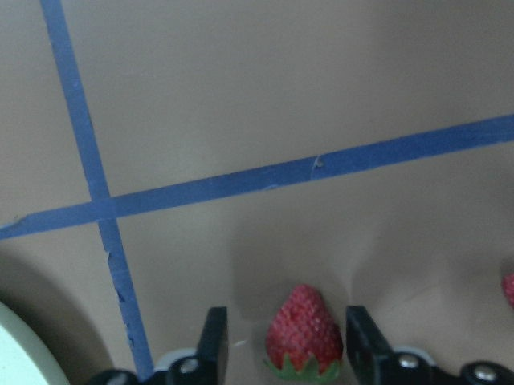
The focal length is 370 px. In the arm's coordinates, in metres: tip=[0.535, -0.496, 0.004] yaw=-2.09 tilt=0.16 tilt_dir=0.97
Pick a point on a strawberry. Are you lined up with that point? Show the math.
Strawberry: at (303, 341)
Where the gripper would land: (286, 327)
Gap right in the image ≈ 0.009 m
Gap up in the image ≈ 0.004 m
Image right, in the arm's axes = (cos(yaw), sin(yaw)) = (cos(-2.09), sin(-2.09)) = (-0.496, -0.868)
Image up, in the arm's axes = (-sin(yaw), cos(yaw)) = (0.868, -0.496)
Move = gap right × image right + gap up × image up = 0.009 × (-0.496, -0.868) + 0.004 × (0.868, -0.496) = (-0.001, -0.010) m
Goal = tip + move = (0.535, -0.496) + (-0.001, -0.010) = (0.534, -0.506) m
Length of the move = √((-0.001)² + (-0.010)²) = 0.010 m
Lined up (within 0.02 m)? 0.010 < 0.02, so yes
